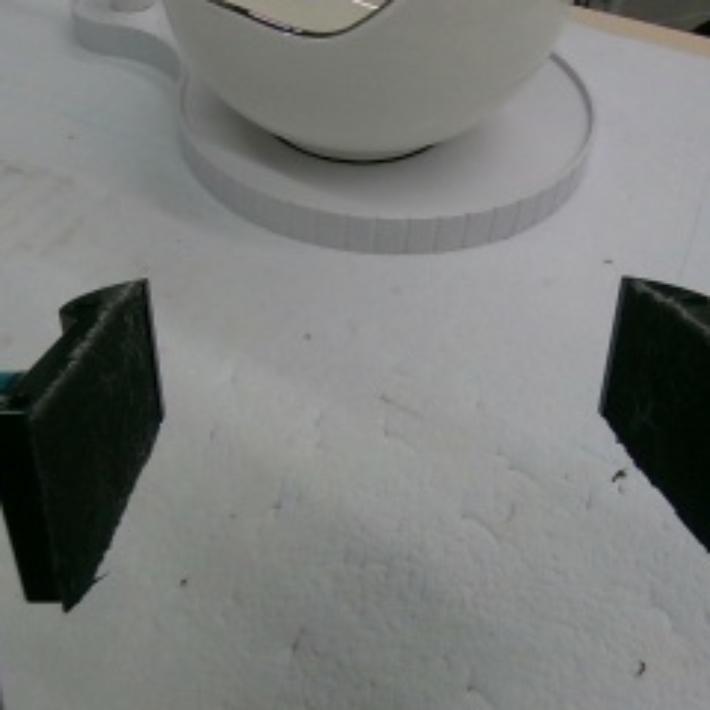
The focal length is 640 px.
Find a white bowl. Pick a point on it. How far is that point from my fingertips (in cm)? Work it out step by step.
Where the fingertips would meet: at (380, 404), depth ≈ 11.2 cm
White bowl: at (365, 78), depth ≈ 18.0 cm
Forward = object depth − fingertip depth = 18.0 − 11.2 = 6.8 cm
Right of the fingertips ≈ 0.1 cm
Down from the fingertips ≈ -8.6 cm
Distance = √(forward² + right² + down²) = √(6.8² + 0.1² + (-8.6)²) = 11.0 cm
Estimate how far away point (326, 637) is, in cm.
13.8
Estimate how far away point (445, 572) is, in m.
0.147
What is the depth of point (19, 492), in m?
0.075
